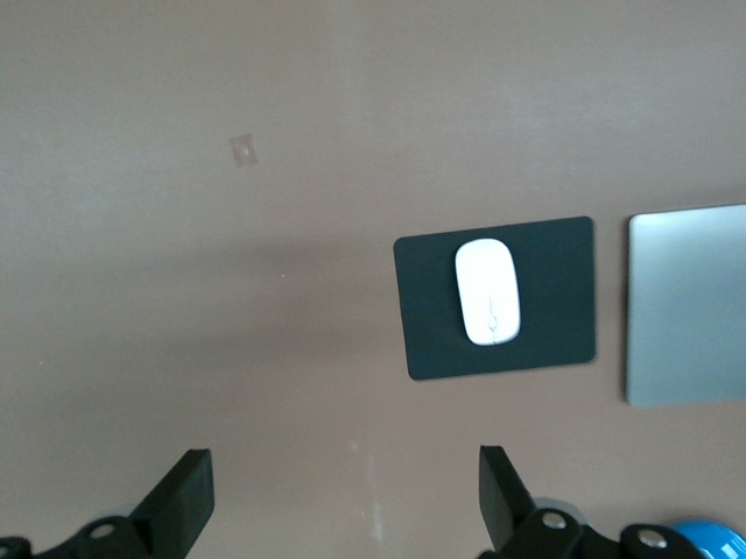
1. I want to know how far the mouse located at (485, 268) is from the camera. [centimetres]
That's 46.5 cm.
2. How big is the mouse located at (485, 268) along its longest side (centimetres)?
It comes to about 11.6 cm.
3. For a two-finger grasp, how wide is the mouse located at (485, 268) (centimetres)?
I'd say 6.0 cm.
